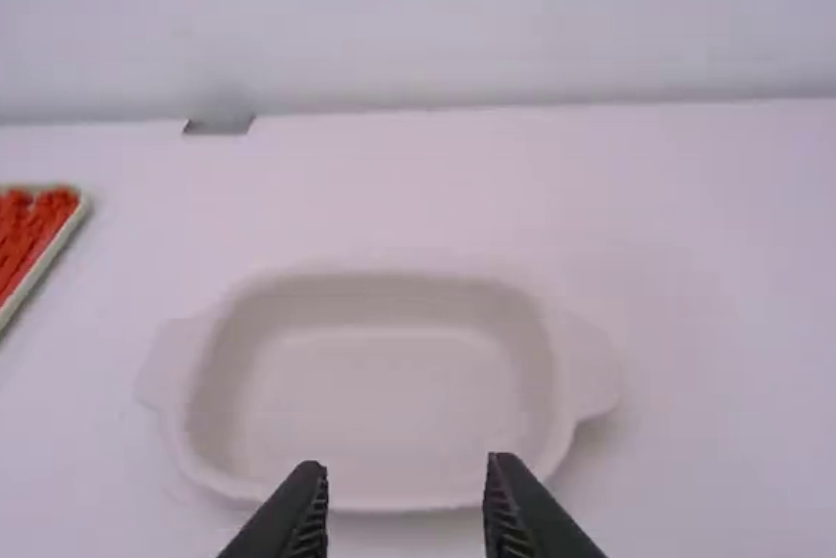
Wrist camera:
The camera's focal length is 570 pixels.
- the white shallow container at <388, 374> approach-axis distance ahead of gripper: 0.206 m
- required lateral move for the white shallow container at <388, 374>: left
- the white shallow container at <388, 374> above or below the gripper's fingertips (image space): above
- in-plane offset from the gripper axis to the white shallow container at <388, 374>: left: 0.011 m; down: 0.124 m
